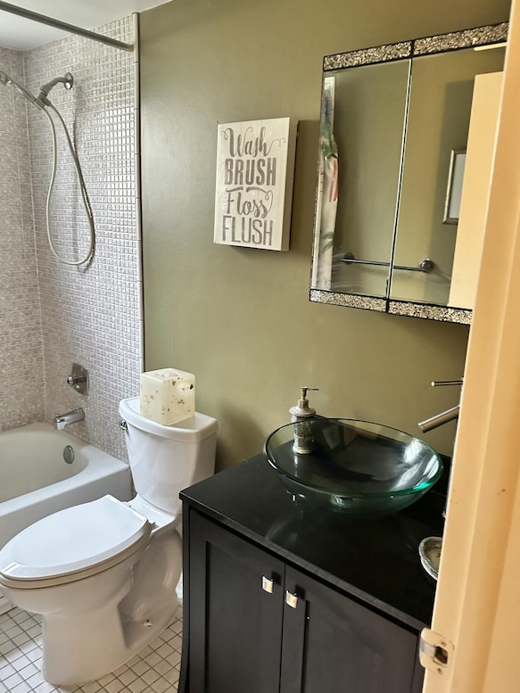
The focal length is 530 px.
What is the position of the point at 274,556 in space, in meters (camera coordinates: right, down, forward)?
(0.03, 0.47, 1.19)

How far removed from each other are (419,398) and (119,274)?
141 centimetres

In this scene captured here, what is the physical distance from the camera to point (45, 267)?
269 centimetres

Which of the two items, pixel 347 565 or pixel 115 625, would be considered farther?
pixel 115 625

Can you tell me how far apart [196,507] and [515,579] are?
0.98 metres

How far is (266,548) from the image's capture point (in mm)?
1198

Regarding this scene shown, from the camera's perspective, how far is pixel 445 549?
548 millimetres

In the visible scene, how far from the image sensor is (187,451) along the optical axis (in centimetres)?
184

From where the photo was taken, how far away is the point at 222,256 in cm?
184

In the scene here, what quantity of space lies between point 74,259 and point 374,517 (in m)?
1.89

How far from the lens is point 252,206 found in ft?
5.40

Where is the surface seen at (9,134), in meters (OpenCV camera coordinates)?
(-1.20, -1.01, 2.53)

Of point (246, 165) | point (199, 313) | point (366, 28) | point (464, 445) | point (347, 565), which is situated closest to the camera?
point (464, 445)

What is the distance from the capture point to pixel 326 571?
1093 millimetres

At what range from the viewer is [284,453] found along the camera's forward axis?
1.48 m

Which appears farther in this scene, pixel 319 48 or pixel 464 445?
pixel 319 48

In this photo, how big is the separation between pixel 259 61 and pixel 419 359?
3.38 feet

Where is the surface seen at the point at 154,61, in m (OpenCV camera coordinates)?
(-0.39, -1.04, 1.93)

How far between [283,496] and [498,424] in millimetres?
964

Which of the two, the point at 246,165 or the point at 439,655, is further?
the point at 246,165

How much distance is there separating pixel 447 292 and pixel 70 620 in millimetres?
1563

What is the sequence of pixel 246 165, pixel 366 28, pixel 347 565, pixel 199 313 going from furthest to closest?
pixel 199 313
pixel 246 165
pixel 366 28
pixel 347 565

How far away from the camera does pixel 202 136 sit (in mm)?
1818
